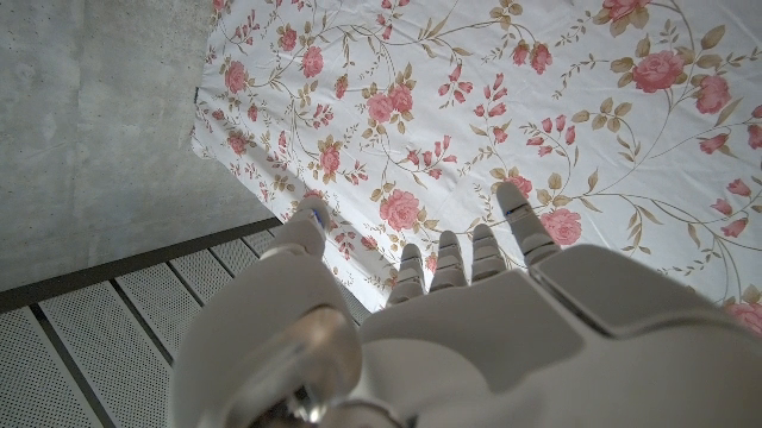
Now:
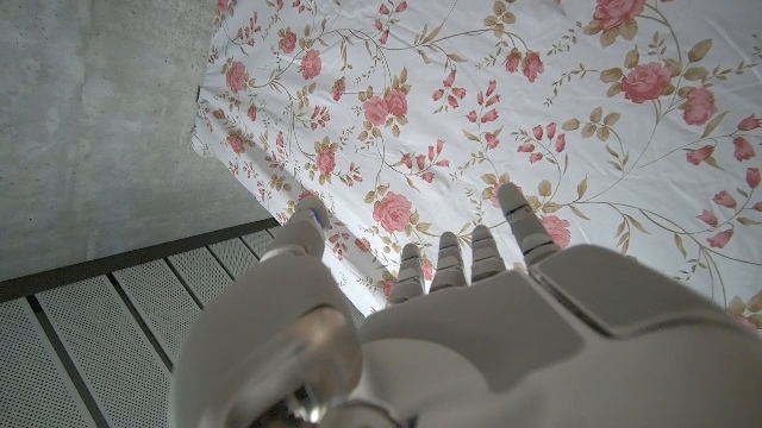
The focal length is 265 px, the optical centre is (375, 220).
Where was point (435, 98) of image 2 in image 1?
[440, 93]
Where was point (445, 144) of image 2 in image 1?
[452, 139]
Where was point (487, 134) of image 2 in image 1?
[495, 129]
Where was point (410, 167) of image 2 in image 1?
[416, 163]
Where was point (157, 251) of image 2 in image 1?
[159, 255]
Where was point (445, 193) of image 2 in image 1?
[453, 189]
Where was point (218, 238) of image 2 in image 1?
[220, 240]
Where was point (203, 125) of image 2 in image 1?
[202, 126]
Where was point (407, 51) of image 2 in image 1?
[411, 46]
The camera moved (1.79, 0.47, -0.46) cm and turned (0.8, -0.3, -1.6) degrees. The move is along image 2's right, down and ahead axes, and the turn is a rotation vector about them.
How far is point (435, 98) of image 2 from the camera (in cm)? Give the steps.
In image 1: (440, 93)
Lens distortion: small, but non-square pixels can throw off triangulation
Depth ≈ 50.4 cm
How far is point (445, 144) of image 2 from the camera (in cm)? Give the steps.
In image 1: (452, 139)
Lens distortion: small
Corrected for the turn = (452, 139) rotated by (-0.8, 0.3, 1.6) degrees = (455, 145)
Parallax in x = 455 - 445 = 10 px
Pixels from centre = 455 - 375 = 80 px
Depth = (focal length × move right - pixels from centre × move ahead) / parallax = (265 × 1.79 - 80 × (-0.46)) / 10 = (474.35 - (-36.8)) / 10 = 511.15 / 10 = 51.1 cm
